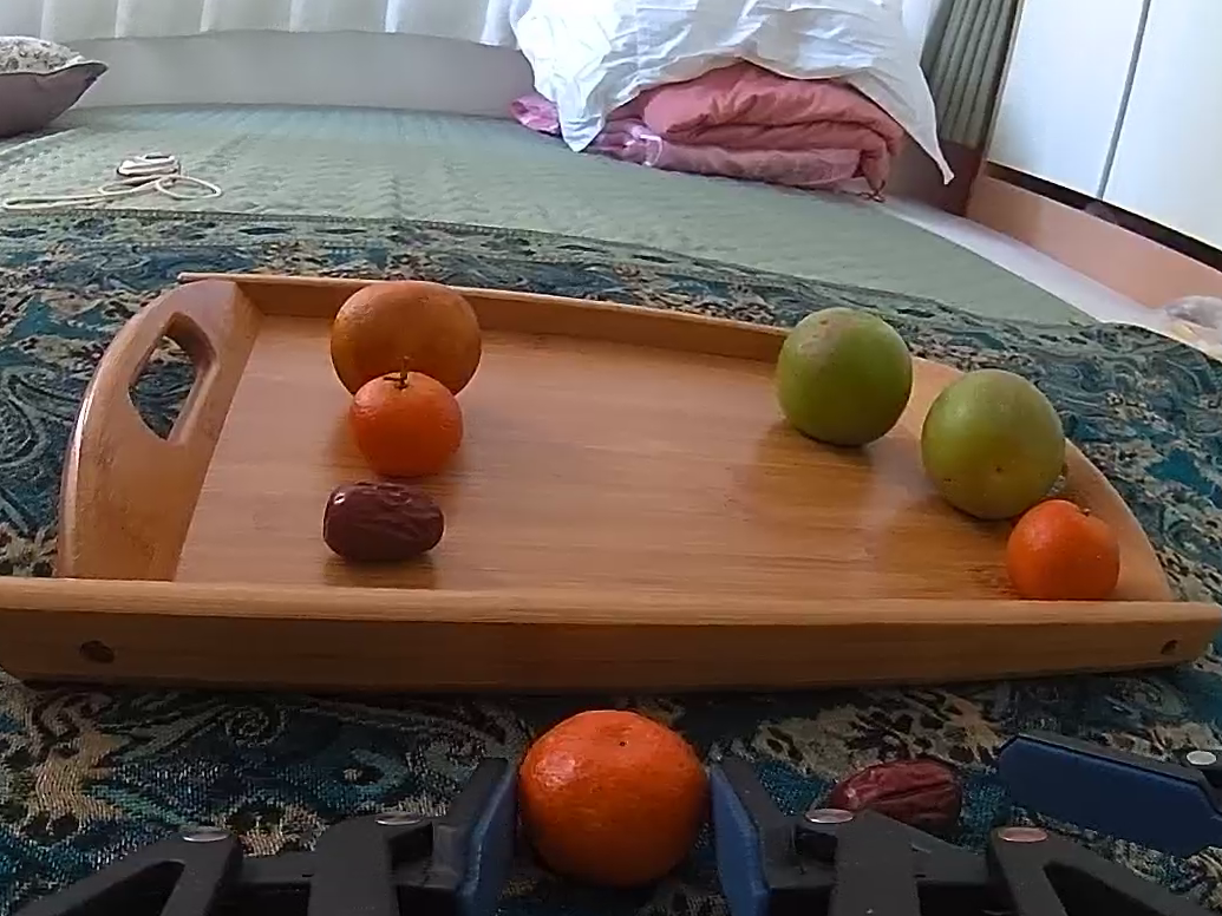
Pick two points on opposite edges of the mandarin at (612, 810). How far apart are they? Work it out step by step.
Actual span ~ 3.1 cm
Opposite edges: (612, 710), (612, 887)
Span in the image = 887 - 710 = 177 px
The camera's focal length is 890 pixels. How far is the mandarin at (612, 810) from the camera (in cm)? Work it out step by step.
Distance = focal length * actual span / span in the image = 890 * 3.1 / 177 = 15.6 cm
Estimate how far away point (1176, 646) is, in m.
0.261
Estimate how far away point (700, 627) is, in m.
0.199
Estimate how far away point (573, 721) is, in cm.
15.5
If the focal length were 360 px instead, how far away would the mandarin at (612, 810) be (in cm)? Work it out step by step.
Distance = focal length * actual span / span in the image = 360 * 3.1 / 177 = 6.3 cm
